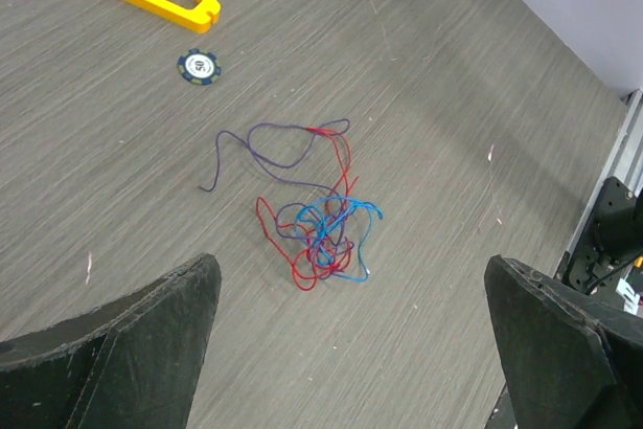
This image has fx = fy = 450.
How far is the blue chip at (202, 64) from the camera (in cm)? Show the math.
Actual size ≈ 3.9 cm
Edge pixels: (184, 77), (215, 56)
Size in pixels = sqrt((215 - 184)^2 + (77 - 56)^2) = 37 px
Depth = focal length * actual size / size in pixels = 450 * 3.9 / 37 = 47.4 cm
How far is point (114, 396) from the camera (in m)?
0.08
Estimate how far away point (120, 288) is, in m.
0.36
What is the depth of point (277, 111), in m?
0.47
